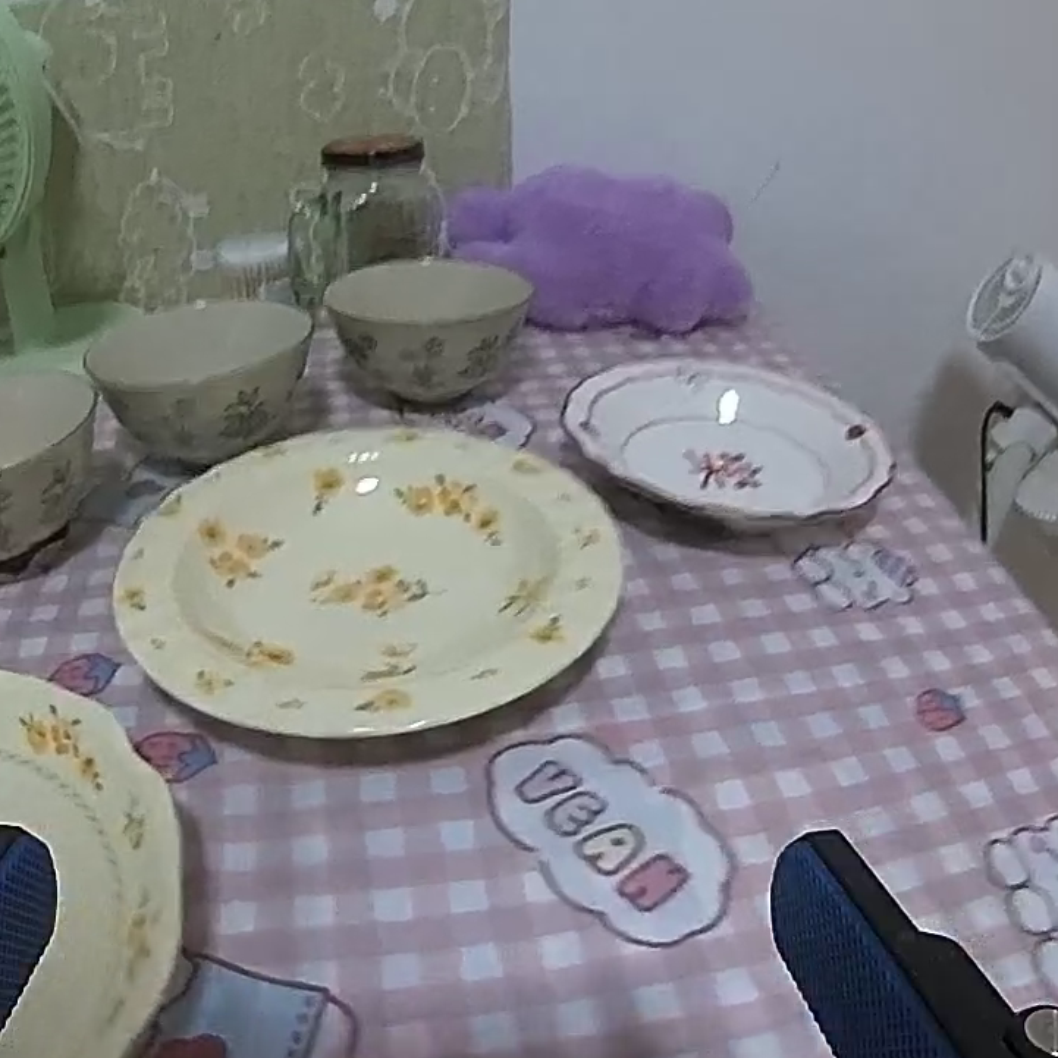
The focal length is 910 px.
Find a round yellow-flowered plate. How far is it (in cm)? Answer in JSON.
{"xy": [366, 584], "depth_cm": 39.3}
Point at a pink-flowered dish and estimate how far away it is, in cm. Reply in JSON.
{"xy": [728, 457], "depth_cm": 47.3}
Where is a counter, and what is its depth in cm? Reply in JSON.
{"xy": [931, 691], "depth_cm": 32.8}
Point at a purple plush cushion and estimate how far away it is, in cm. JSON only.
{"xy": [600, 247], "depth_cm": 60.8}
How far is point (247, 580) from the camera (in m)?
0.394
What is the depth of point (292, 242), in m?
0.606
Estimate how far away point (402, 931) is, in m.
0.262
